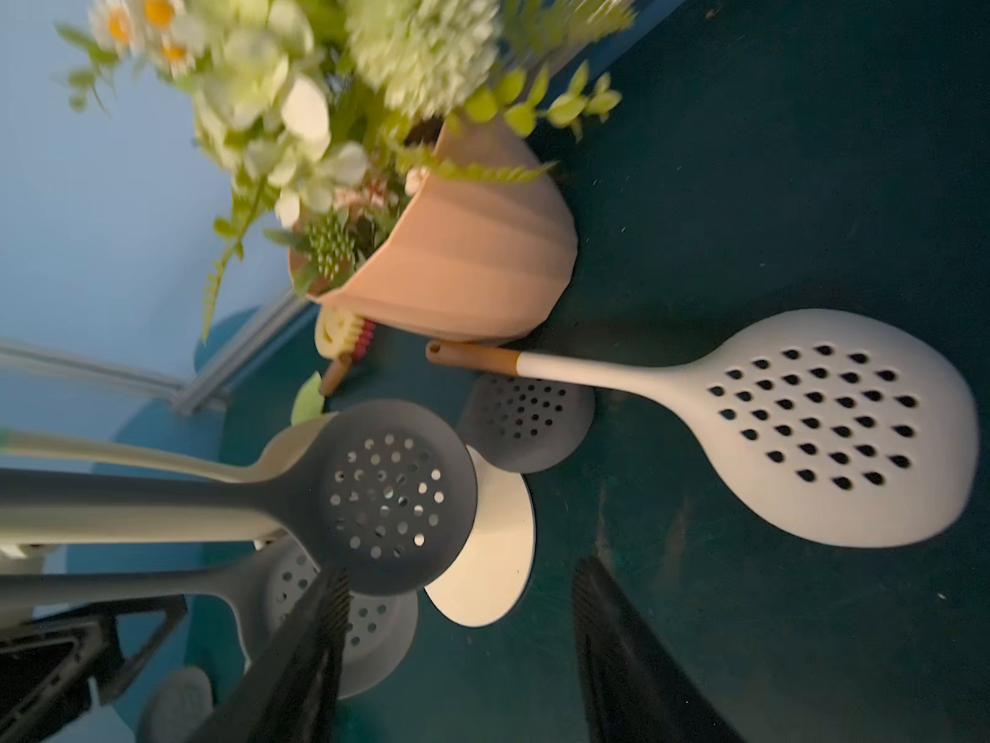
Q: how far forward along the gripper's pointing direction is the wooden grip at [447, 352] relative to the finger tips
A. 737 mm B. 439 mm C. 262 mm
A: C.
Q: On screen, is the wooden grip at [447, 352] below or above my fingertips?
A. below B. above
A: B.
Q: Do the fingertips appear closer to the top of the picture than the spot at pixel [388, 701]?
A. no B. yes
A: B.
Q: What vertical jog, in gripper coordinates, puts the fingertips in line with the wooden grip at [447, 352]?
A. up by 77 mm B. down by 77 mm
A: B.
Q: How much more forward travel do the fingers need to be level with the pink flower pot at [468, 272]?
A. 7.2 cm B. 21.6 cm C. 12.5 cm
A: B.
